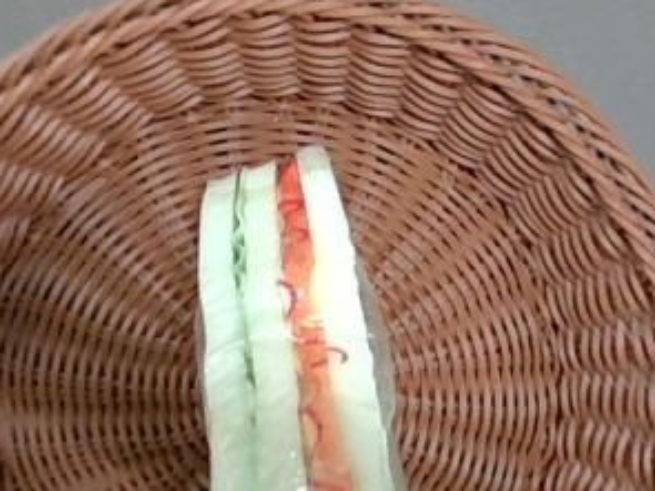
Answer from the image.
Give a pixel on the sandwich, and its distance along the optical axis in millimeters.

x=296, y=387, 239mm

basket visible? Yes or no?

yes

